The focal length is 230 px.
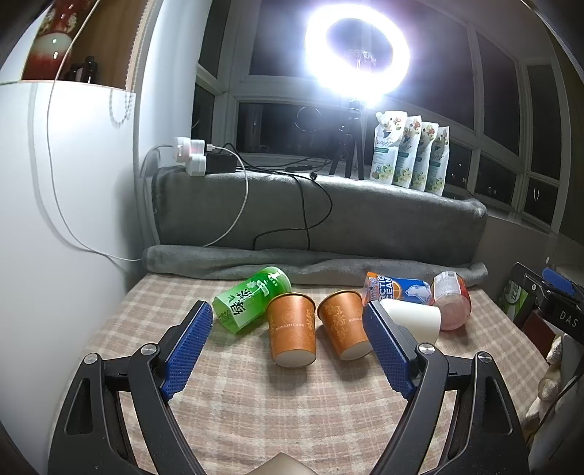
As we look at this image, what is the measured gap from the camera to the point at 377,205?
0.42m

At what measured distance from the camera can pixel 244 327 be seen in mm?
314

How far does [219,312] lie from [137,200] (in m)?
0.33

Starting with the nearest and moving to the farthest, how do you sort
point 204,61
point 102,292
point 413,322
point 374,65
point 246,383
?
1. point 246,383
2. point 413,322
3. point 102,292
4. point 374,65
5. point 204,61

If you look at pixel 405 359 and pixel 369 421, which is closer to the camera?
pixel 405 359

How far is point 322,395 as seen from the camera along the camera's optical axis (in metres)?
0.22

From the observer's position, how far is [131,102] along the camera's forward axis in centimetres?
31.3

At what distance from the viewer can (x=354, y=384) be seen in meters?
0.23

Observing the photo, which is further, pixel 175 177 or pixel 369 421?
pixel 175 177

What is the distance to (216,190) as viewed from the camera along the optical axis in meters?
0.41

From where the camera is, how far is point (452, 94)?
2.910 feet

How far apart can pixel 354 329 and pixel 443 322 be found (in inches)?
7.67

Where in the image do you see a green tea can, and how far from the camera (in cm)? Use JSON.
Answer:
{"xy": [252, 298], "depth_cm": 30.3}

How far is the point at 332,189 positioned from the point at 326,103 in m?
0.82

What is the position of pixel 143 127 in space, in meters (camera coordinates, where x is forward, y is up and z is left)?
(0.375, 0.256, 0.321)

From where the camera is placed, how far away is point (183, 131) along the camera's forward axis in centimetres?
57.4

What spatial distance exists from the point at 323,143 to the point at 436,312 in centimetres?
104.3

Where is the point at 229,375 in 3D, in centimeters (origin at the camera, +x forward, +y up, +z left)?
(23.3, -16.1, 7.2)
